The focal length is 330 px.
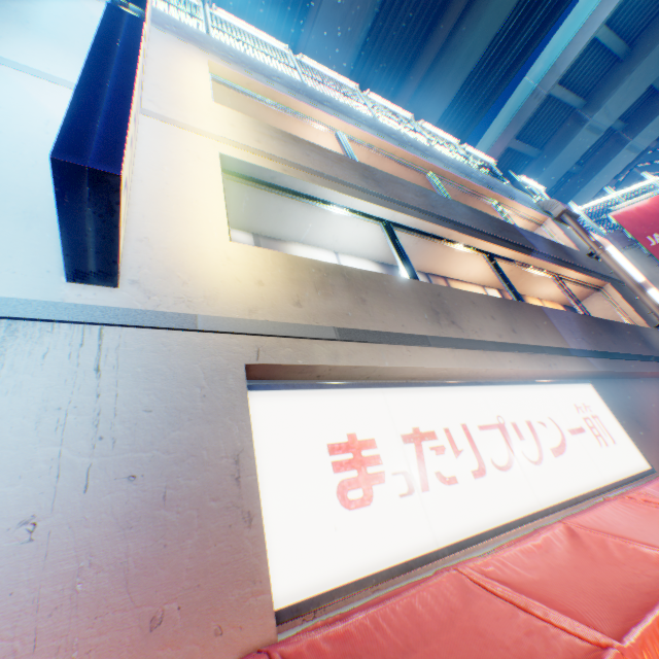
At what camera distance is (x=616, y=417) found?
18.1 ft

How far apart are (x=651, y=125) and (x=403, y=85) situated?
19.1 m

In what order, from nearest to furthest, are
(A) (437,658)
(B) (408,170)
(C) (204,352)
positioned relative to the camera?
(A) (437,658)
(C) (204,352)
(B) (408,170)

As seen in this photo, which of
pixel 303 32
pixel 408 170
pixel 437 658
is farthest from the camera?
pixel 303 32

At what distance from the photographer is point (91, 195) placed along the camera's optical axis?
1.81 m

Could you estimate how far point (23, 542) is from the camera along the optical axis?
1.46m

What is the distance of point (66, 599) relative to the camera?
1.42m

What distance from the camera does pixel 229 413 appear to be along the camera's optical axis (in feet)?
7.32

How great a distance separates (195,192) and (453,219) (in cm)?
516

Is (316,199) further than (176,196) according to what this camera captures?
Yes

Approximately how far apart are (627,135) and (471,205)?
84.5 ft

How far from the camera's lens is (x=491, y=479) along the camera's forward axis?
3.31 metres

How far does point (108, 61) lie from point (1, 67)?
1.86m

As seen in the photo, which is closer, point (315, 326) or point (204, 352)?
point (204, 352)

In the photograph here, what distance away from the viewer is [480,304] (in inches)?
197

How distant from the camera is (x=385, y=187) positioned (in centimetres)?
598

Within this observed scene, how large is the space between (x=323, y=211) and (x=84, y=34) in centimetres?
375

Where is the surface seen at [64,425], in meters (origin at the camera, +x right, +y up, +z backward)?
(-1.43, -0.52, -1.78)

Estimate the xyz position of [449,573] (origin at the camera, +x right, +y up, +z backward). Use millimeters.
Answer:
(758, -1539, -2082)

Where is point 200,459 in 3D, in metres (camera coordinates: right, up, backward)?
(-0.78, -0.78, -1.98)

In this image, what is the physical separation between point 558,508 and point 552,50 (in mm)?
29000

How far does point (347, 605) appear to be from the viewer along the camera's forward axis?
2.11 m

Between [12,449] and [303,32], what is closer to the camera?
[12,449]
